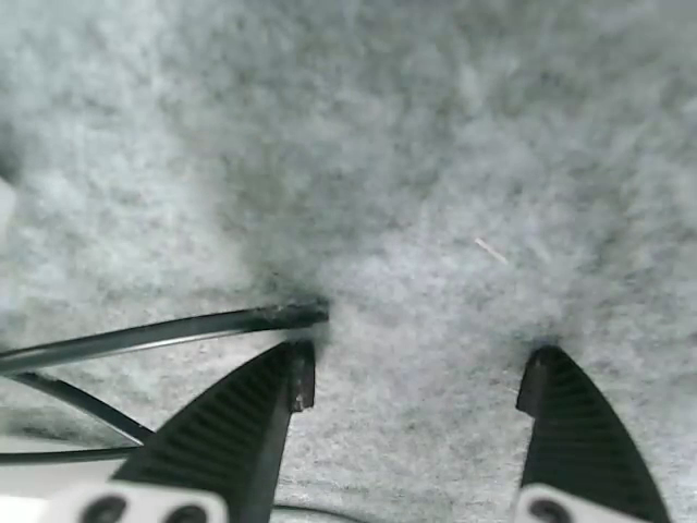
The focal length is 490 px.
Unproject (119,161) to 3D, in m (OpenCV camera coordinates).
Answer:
(-0.044, -0.018, 0.090)

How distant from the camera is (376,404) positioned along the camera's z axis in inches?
5.66

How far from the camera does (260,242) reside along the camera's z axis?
0.336 ft

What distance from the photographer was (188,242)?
103mm

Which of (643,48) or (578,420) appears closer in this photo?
(643,48)

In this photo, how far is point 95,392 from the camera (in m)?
0.150

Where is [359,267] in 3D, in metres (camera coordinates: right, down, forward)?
(0.000, 0.001, 0.106)

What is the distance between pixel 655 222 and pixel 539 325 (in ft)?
0.113

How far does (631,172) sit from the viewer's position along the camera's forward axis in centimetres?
8.6

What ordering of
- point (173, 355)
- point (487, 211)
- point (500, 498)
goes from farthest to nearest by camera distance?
1. point (500, 498)
2. point (173, 355)
3. point (487, 211)

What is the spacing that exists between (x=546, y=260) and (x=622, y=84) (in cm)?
3.8

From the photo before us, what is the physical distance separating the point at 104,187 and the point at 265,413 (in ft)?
0.178

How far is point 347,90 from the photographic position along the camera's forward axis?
7.8cm

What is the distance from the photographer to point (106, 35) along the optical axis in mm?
75

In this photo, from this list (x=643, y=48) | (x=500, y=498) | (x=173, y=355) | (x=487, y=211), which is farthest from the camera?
(x=500, y=498)

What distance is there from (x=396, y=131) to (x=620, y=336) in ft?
0.253

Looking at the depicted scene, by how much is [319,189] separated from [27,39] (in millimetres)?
51

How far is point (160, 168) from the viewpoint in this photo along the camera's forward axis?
91 mm

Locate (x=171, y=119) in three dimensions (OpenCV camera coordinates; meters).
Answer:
(-0.032, -0.024, 0.084)

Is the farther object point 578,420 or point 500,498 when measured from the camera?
point 500,498

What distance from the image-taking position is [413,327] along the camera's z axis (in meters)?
0.118

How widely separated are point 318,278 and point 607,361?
7.6 centimetres

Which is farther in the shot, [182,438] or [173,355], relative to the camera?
[173,355]
